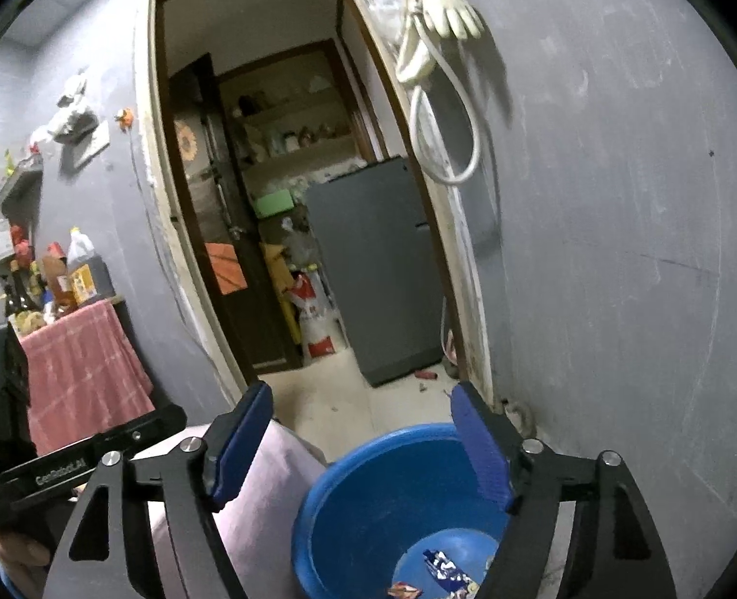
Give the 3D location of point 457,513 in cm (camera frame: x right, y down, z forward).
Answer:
(15.4, 35.5, 38.9)

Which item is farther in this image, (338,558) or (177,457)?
(338,558)

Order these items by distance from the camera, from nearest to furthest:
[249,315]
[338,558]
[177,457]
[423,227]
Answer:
[177,457]
[338,558]
[423,227]
[249,315]

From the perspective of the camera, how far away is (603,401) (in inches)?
17.37

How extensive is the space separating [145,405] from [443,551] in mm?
783

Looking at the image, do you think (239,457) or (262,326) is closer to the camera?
(239,457)

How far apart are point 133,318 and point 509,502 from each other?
37.11 inches

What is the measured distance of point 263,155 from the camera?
69.06 inches

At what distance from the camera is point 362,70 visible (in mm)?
1411

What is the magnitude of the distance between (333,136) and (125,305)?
1661 millimetres

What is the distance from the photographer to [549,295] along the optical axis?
1.920 ft

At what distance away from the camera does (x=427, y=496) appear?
384 millimetres

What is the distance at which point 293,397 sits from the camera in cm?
135.8

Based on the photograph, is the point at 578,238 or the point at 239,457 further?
the point at 578,238

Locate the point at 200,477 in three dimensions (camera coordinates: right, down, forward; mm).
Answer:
(-47, 50, 63)

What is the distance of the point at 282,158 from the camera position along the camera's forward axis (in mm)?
1793

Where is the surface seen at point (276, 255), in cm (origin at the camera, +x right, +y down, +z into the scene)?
(-50.9, -24.4, 159.0)

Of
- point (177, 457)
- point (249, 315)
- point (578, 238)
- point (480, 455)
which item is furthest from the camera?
point (249, 315)

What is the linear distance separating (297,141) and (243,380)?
5.361 feet

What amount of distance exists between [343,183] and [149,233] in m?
0.675

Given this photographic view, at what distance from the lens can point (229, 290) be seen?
150.7 cm

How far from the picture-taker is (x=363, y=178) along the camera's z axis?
1.030m

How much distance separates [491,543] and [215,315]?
2.803 ft
